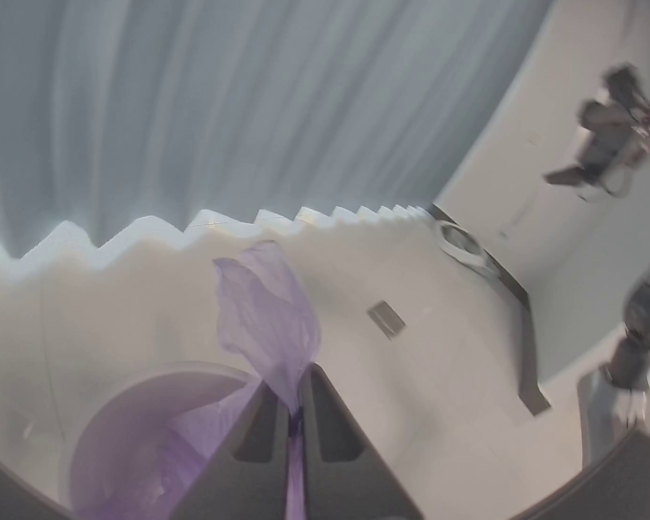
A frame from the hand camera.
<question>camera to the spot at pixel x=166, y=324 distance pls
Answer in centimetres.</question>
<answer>42.7</answer>
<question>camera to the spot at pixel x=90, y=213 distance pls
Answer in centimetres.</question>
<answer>33.8</answer>
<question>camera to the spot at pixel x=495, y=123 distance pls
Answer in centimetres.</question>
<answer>138.6</answer>
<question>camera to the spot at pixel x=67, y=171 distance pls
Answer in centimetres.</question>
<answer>27.4</answer>
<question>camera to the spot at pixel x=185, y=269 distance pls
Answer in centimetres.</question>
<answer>54.0</answer>
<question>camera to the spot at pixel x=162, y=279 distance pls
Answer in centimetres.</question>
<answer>48.7</answer>
